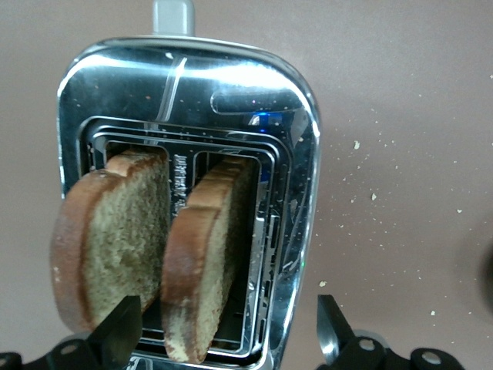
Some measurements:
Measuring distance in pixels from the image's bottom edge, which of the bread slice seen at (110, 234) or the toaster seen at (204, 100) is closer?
the bread slice
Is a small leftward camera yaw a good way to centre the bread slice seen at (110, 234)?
yes
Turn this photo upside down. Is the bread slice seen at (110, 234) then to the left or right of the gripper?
right
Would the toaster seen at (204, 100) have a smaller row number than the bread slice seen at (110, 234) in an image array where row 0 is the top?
yes
